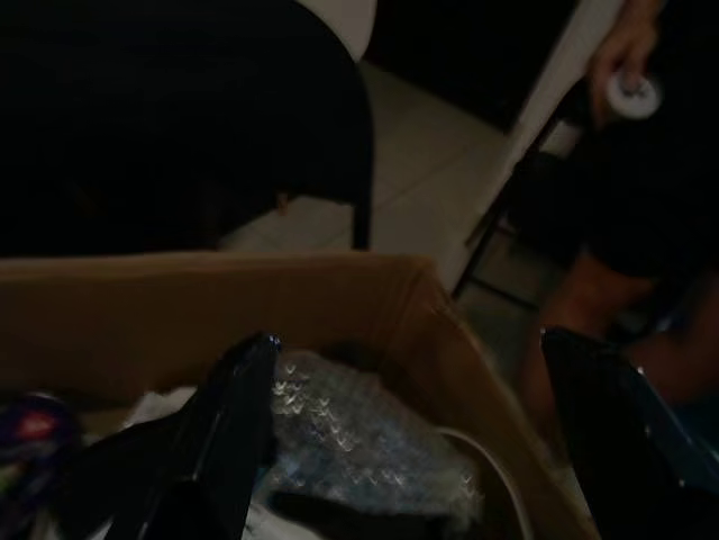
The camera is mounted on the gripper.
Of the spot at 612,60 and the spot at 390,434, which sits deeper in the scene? spot at 612,60
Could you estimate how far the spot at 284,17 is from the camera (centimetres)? 37.4
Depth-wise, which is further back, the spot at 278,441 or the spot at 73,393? spot at 73,393
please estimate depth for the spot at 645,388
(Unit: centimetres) 7.5
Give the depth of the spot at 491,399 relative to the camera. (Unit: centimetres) 32.4
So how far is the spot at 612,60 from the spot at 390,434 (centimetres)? 51.3
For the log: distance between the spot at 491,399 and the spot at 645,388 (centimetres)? 26.3
